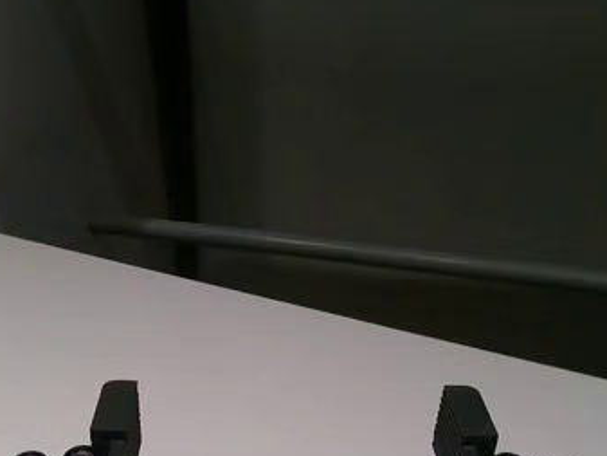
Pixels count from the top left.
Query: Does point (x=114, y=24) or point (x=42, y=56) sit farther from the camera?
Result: point (x=114, y=24)
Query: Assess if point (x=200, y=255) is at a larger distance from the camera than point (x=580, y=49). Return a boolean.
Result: True
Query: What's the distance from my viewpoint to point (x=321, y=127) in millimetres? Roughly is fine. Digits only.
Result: 924
